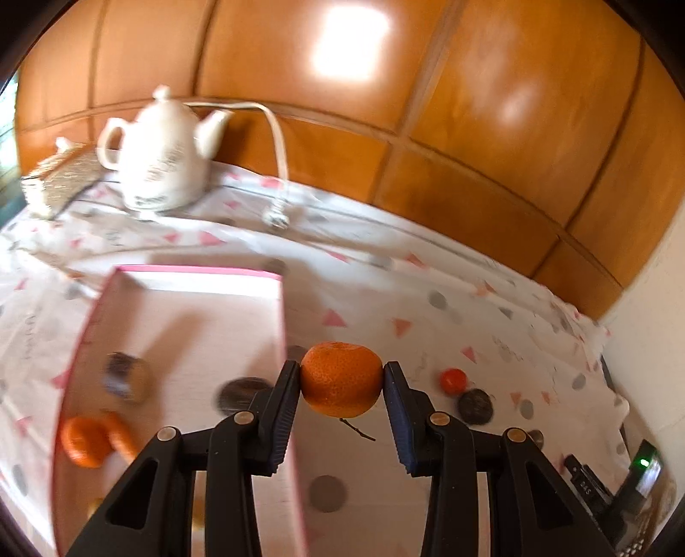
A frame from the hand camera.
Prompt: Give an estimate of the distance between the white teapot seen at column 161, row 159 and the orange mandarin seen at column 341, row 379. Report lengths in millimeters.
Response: about 362 millimetres

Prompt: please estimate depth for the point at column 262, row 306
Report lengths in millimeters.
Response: about 252 millimetres

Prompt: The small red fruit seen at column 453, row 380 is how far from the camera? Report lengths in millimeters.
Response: about 245 millimetres

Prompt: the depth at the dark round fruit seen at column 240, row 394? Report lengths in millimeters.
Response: about 161 millimetres

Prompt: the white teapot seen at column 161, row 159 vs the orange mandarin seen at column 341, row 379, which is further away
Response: the white teapot

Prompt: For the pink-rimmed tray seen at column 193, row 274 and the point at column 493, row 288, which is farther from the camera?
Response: the point at column 493, row 288

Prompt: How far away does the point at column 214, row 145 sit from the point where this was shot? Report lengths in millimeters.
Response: about 313 millimetres

